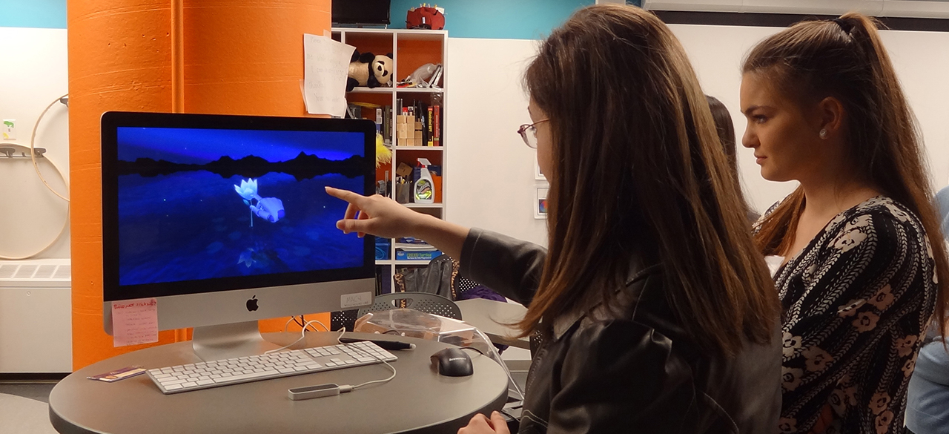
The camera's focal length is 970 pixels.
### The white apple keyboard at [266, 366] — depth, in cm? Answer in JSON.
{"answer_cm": 175.0}

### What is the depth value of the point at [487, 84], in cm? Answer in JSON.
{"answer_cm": 489.3}

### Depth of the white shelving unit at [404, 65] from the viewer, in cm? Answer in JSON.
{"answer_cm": 508.1}

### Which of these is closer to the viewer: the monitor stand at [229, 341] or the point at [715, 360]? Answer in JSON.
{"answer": "point at [715, 360]"}

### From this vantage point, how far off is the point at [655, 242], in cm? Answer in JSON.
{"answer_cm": 128.4}

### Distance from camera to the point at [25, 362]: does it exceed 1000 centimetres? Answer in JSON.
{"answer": false}

